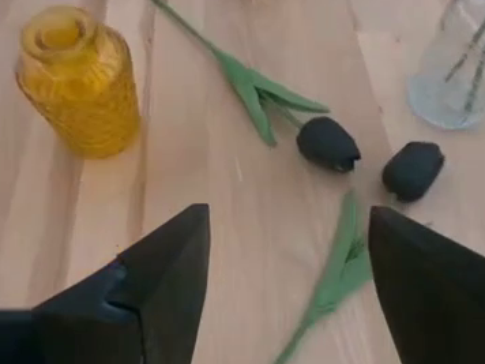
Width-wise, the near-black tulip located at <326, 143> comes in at three centimetres.
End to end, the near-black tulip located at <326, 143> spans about four centimetres.
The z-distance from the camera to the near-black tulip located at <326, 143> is thirty centimetres.
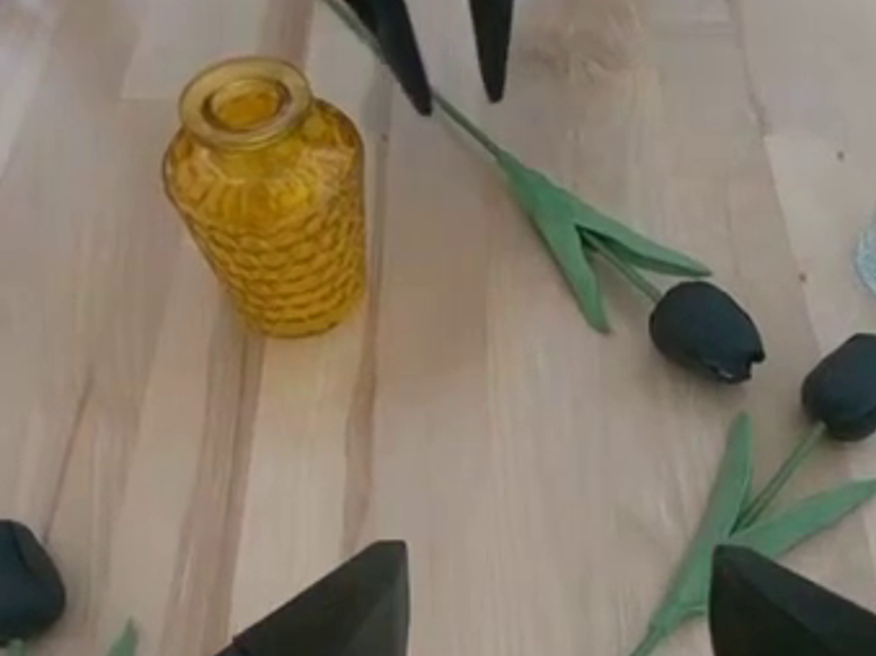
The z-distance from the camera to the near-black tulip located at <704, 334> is thirty-two centimetres.
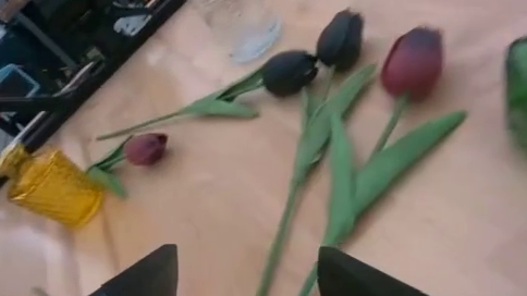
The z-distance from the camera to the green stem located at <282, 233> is twenty-three centimetres.
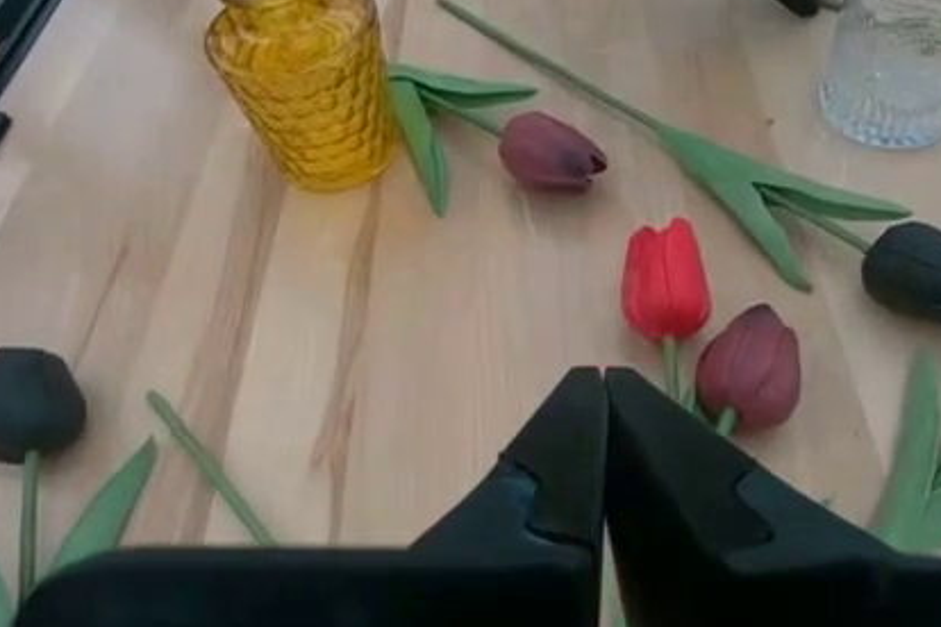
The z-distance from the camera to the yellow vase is twenty-nine centimetres.
